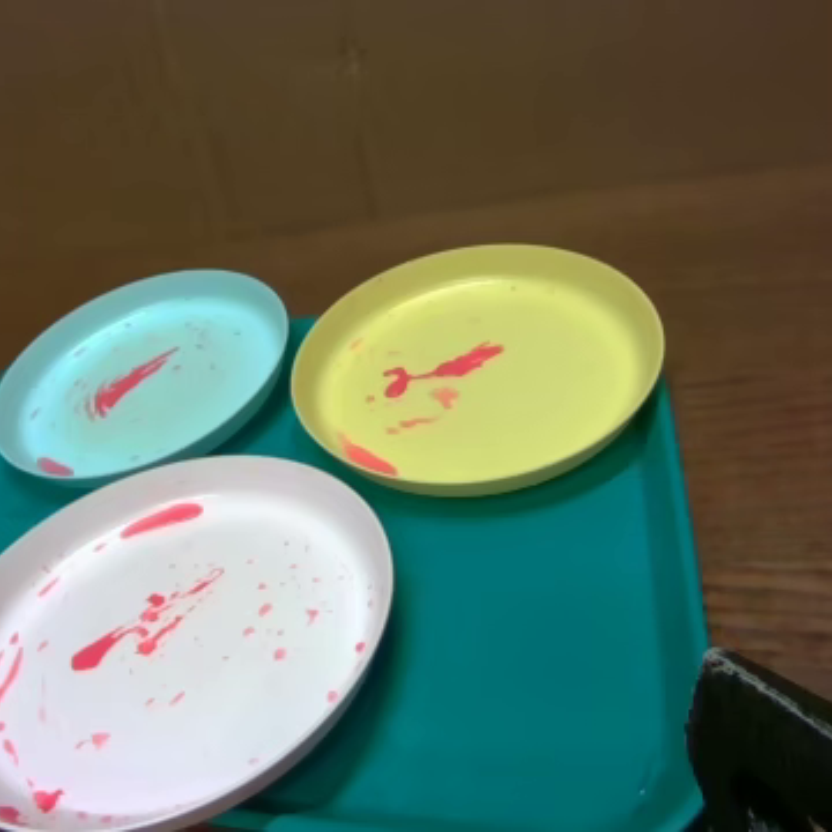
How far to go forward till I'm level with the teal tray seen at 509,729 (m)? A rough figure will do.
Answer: 0.11 m
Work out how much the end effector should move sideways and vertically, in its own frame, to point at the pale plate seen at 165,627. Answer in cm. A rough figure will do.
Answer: left by 7 cm, then down by 13 cm
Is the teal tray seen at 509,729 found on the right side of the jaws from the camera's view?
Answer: yes
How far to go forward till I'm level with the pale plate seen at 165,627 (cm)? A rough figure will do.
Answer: 17 cm
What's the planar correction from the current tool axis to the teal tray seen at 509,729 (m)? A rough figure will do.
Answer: right by 0.06 m, then down by 0.13 m
